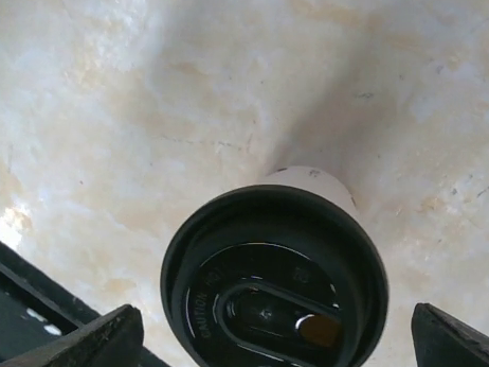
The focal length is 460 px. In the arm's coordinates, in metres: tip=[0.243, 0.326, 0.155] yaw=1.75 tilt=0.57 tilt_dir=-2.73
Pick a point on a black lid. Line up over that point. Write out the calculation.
Black lid: pixel (274, 286)
Where the gripper would land: (281, 298)
Gap right in the image ~ -0.002 m
Gap up in the image ~ 0.003 m
Image right, in the arm's axes = (cos(yaw), sin(yaw)) = (cos(1.75), sin(1.75)) = (-0.178, 0.984)
Image up, in the arm's axes = (-sin(yaw), cos(yaw)) = (-0.984, -0.178)
Move = gap right * image right + gap up * image up = -0.002 * (-0.178, 0.984) + 0.003 * (-0.984, -0.178) = (-0.003, -0.003) m
Target = tip + move = (0.243, 0.326) + (-0.003, -0.003) = (0.240, 0.323) m
Distance to move = sqrt((-0.003)**2 + (-0.003)**2) = 0.004 m
Lined up to begin with (within 0.02 m)? 0.004 < 0.02, so yes
